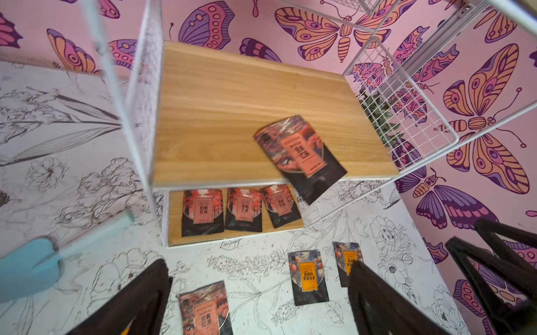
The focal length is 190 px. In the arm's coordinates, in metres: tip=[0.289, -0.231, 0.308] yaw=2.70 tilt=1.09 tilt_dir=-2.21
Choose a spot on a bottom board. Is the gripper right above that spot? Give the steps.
Bottom board: at (176, 240)
Going straight down, the gripper lands at: (201, 289)
Error right in the picture: about -0.055 m
Error up in the picture: about 0.070 m
Picture right, in the arm's axes = (cos(yaw), sin(yaw)) = (cos(2.70), sin(2.70)) = (-0.904, 0.427)
Picture up, in the arm's axes = (-sin(yaw), cos(yaw)) = (-0.427, -0.904)
Move = error right * picture right + error up * picture up = -0.055 * (-0.904, 0.427) + 0.070 * (-0.427, -0.904) = (0.020, -0.087) m
Target = tip + move = (0.289, -0.231) + (0.020, -0.087) = (0.309, -0.318) m
Distance to move = sqrt(0.020^2 + (-0.087)^2) = 0.089 m
Lined up (within 0.02 m)? 0.089 >= 0.02, so no
